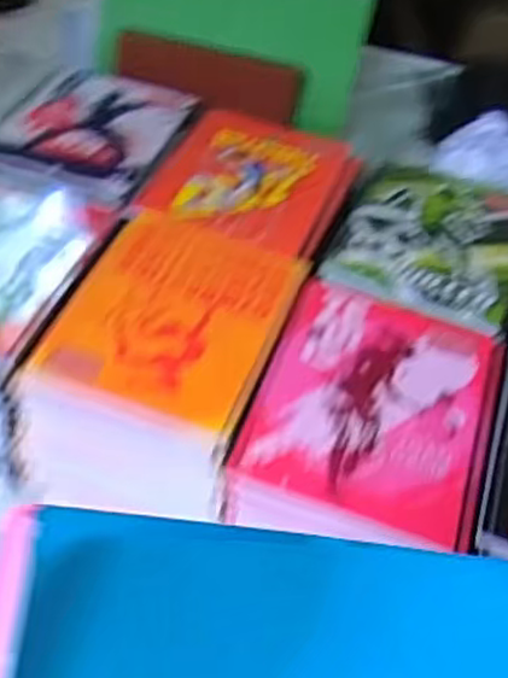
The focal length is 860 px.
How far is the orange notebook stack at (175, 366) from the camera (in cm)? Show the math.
Edges: (194, 224), (89, 507)
True span ≈ 23.0 cm
Span in the image = √((194 - 89)² + (507 - 224)²) = 302 px
Depth = focal length × true span / span in the image = 860 × 23.0 / 302 = 65.5 cm
